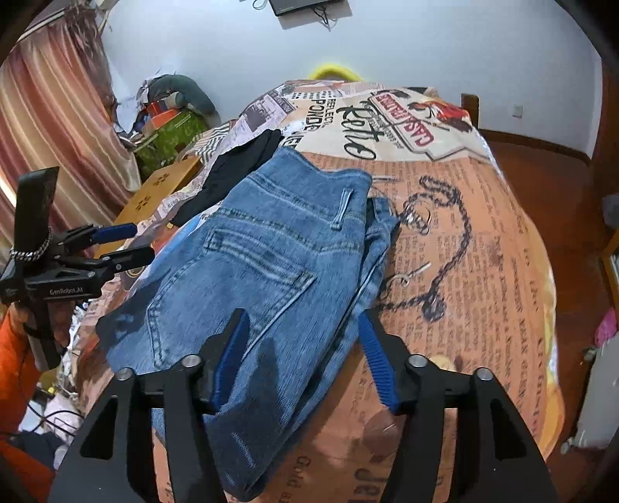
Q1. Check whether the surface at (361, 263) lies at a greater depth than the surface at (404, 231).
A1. no

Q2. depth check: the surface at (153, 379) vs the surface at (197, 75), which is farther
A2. the surface at (197, 75)

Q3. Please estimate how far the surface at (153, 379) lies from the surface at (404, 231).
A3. around 10.9 inches

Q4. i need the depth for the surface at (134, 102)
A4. around 50.4 inches

